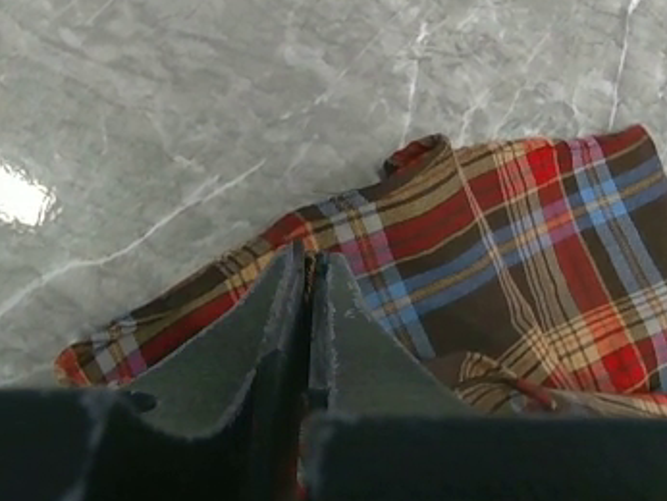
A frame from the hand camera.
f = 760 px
measured depth of point (184,66)	31.2 centimetres
which nearer point (2,89) or point (475,147)	point (2,89)
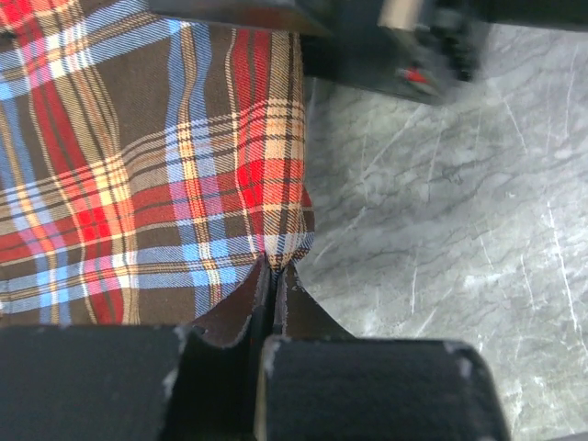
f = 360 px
measured depth of point (152,133)	19.1 centimetres
